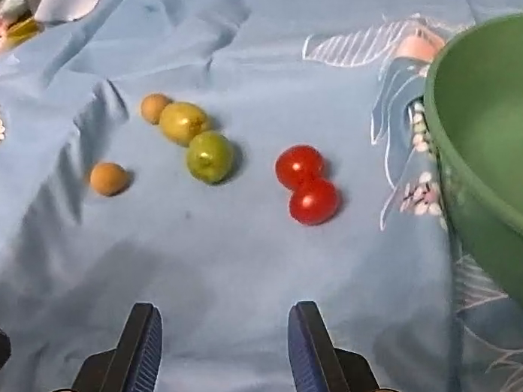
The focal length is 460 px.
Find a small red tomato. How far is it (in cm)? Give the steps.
Pixel: (315, 200)
Endpoints: (297, 220), (332, 185)
Size in pixels = √((332 - 297)² + (220 - 185)²) = 49 px
Physical size ≈ 3.0 cm
Distance from the camera = focal length × physical size / size in pixels = 460 × 3.0 / 49 = 28.2 cm
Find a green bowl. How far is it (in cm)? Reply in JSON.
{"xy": [500, 85], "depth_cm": 25.7}
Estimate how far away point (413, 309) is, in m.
0.185
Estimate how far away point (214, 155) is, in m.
0.311
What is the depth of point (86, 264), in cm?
30.7
